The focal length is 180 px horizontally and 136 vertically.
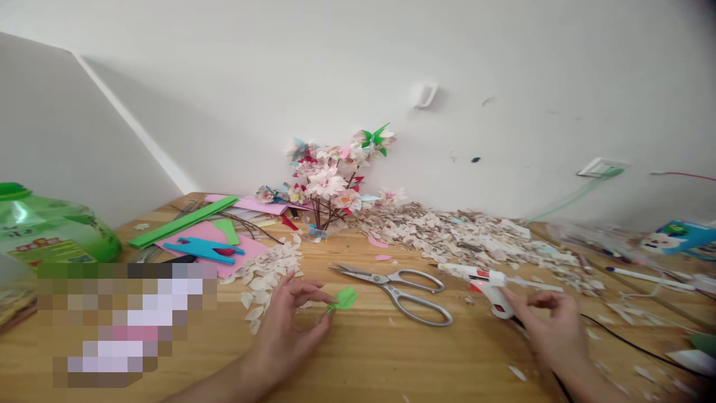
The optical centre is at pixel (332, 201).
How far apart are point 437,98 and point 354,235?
0.491 meters

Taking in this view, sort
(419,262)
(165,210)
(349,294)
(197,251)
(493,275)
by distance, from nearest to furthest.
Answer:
(349,294), (493,275), (197,251), (419,262), (165,210)

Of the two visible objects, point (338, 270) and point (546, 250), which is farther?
point (546, 250)

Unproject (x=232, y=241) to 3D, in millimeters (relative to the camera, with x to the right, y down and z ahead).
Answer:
(-222, 119, 394)

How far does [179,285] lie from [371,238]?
0.421 metres

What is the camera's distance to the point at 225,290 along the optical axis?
30.4 cm

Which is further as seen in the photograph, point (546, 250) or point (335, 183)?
point (546, 250)

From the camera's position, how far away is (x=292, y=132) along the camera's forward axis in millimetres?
569

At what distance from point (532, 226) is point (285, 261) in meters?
0.882

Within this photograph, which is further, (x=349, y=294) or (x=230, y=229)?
(x=230, y=229)

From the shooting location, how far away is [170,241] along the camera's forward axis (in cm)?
37.5

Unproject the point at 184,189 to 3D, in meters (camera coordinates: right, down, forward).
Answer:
(-0.490, -0.052, 0.590)

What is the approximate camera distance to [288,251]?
394mm

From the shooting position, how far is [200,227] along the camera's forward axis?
0.427m

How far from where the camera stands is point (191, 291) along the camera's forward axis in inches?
13.00

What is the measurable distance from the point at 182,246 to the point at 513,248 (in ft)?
2.684

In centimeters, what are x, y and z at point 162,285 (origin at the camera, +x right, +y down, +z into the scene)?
(-31.7, 20.8, 33.1)

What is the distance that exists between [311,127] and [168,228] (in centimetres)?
52.2

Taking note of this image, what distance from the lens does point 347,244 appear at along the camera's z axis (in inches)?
17.37

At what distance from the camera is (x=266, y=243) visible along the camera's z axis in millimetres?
407

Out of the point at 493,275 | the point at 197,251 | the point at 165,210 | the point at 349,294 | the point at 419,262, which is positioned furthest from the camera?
the point at 165,210

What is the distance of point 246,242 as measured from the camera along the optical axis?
1.316ft

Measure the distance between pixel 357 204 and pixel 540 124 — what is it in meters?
0.575
